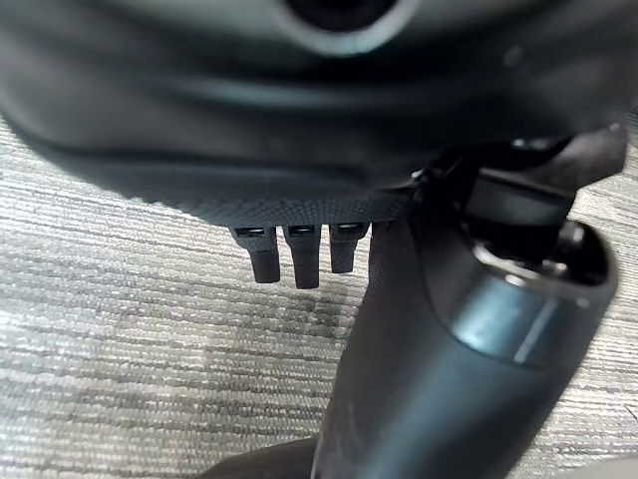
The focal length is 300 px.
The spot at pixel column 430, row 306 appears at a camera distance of 53 mm.
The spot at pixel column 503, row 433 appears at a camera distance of 56 mm.
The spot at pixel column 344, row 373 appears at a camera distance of 97 mm.
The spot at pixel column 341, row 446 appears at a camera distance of 84 mm.
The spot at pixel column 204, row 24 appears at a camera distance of 36 mm.
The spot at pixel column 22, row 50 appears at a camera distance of 39 mm.
